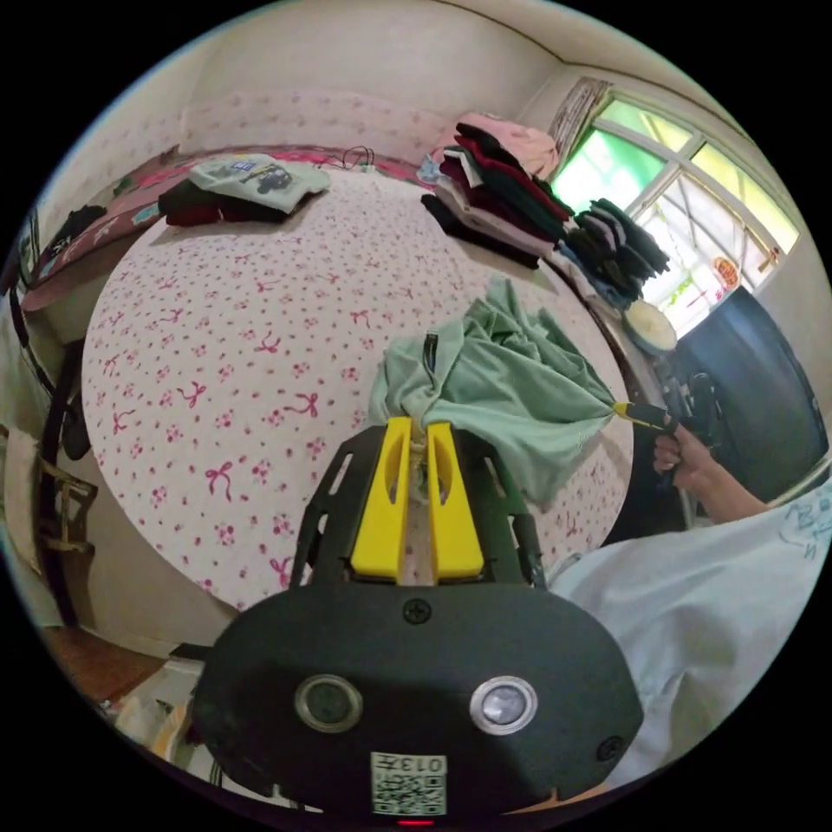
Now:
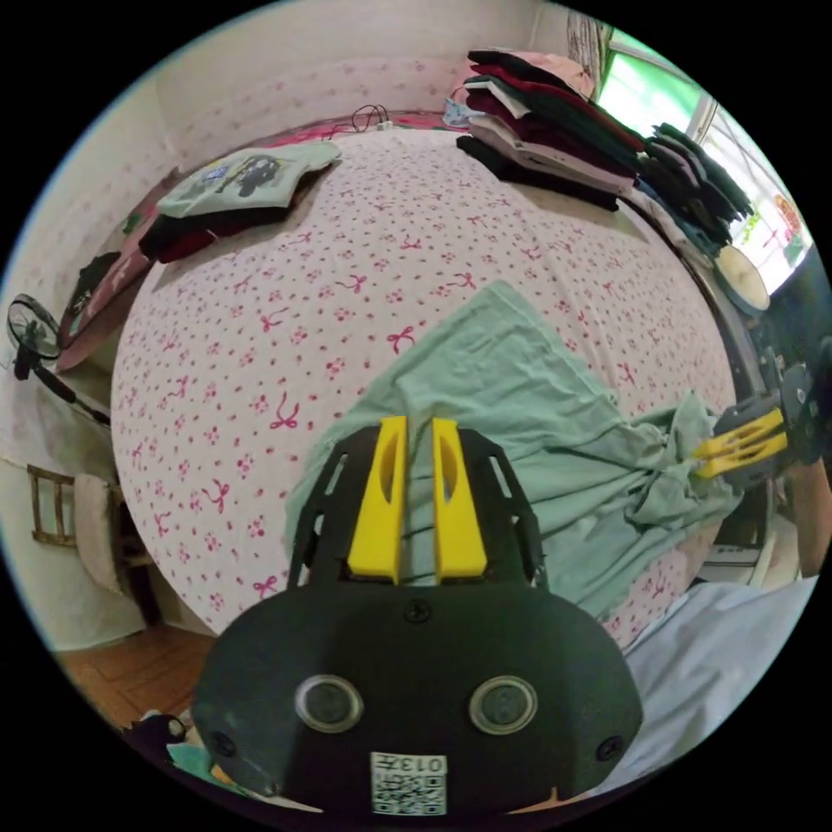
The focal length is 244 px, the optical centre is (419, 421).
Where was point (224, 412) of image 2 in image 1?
[213, 337]
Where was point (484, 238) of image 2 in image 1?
[424, 271]
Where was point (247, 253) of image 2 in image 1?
[247, 238]
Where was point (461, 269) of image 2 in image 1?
[404, 286]
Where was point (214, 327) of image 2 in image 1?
[214, 281]
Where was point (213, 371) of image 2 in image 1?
[209, 309]
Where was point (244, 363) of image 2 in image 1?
[238, 308]
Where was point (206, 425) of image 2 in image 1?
[194, 344]
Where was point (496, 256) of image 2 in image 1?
[430, 283]
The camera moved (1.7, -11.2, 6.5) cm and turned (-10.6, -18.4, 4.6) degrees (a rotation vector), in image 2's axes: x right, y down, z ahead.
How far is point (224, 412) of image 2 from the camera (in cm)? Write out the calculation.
In image 1: (213, 337)
Lens distortion: too large to triangulate
Estimated depth: about 18.4 cm
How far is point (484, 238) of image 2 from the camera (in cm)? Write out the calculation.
In image 1: (424, 271)
Lens distortion: too large to triangulate
Estimated depth: about 26.3 cm
